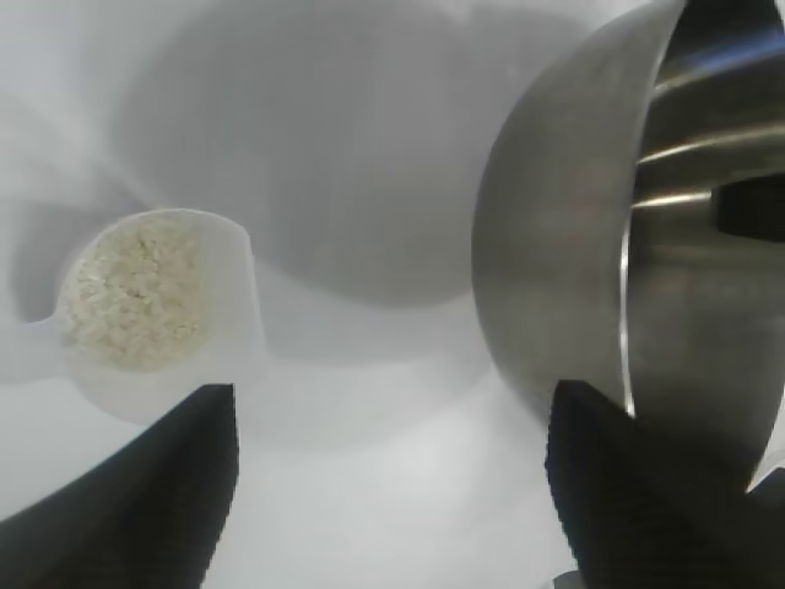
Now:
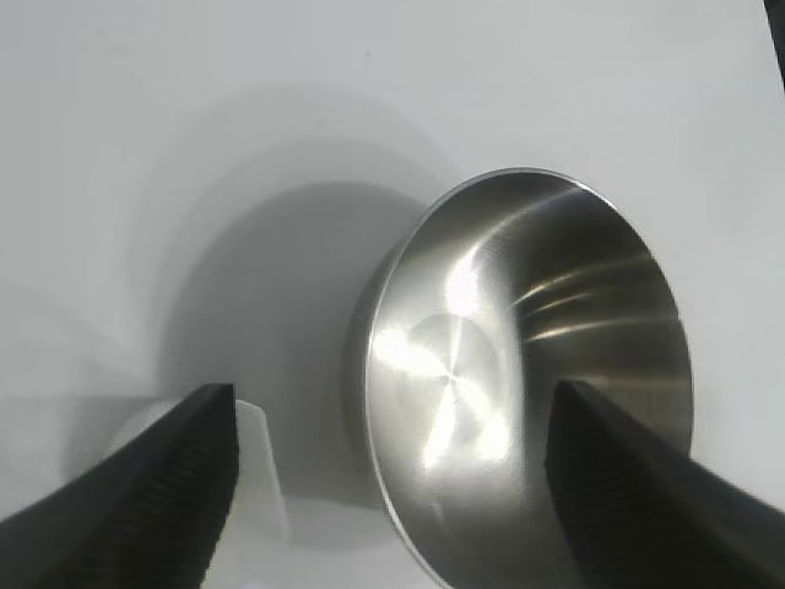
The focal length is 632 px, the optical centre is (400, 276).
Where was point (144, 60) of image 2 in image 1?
out of view
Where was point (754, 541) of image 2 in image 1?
on the gripper
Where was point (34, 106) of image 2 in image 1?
out of view
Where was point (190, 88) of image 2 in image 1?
out of view
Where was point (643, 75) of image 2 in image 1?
out of view
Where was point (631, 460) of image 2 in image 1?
on the gripper
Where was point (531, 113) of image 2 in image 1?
out of view
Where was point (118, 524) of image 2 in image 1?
on the gripper
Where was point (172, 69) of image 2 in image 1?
out of view
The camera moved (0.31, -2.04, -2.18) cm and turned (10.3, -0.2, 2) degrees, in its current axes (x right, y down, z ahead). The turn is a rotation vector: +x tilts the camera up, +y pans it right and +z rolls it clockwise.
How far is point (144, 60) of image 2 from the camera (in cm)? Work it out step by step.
Match in image 1: out of view, so can't triangulate
Estimated depth ~ 29.7 cm
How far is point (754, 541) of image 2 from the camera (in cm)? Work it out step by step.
Match in image 1: it moves with the camera, so can't triangulate
Estimated depth ~ 6.9 cm
